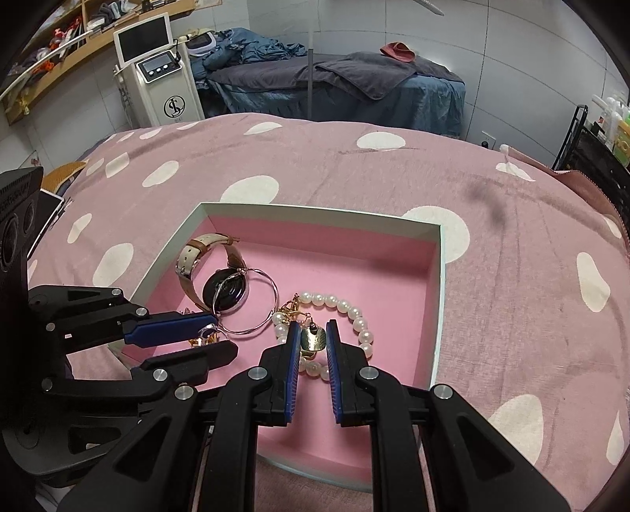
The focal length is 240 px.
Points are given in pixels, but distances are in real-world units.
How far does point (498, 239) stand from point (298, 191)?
21.0 cm

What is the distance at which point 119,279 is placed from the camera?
0.199 meters

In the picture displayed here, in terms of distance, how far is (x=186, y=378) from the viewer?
0.092 metres

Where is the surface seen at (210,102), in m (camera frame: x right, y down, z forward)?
(-0.739, -1.151, 1.311)

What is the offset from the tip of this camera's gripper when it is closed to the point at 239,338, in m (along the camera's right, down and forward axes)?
(-0.055, 0.016, 0.034)

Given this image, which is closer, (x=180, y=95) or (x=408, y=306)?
(x=408, y=306)

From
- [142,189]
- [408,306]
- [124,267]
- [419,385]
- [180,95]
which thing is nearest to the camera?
[419,385]

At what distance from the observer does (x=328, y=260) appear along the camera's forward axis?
0.630 ft

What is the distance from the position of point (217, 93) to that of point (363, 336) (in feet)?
5.868

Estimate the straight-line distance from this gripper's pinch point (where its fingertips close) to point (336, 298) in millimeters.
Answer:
40

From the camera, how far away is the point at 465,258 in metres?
0.170

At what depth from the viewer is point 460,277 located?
0.531 ft

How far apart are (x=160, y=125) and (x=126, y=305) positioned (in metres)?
1.397

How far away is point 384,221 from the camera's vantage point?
151 millimetres

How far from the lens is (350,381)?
7.7 centimetres

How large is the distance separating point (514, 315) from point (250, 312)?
200mm

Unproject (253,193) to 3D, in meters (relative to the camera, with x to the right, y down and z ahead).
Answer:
(-0.070, -0.083, 0.262)

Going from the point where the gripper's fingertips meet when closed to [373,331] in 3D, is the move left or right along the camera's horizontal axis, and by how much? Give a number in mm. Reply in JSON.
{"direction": "right", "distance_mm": 37}

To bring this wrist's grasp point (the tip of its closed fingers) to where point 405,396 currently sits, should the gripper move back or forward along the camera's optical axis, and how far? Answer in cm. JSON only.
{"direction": "back", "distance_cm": 6.3}

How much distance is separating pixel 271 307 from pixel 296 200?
0.121 meters

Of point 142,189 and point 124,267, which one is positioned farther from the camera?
point 142,189

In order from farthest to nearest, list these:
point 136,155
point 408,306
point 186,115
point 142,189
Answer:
point 186,115 → point 136,155 → point 142,189 → point 408,306

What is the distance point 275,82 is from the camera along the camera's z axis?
82.5 cm

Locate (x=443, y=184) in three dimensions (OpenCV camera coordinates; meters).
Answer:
(0.140, -0.087, 0.225)

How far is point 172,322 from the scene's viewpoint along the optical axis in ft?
0.384

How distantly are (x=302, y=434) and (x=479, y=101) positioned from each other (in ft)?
4.451

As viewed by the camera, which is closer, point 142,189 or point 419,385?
point 419,385
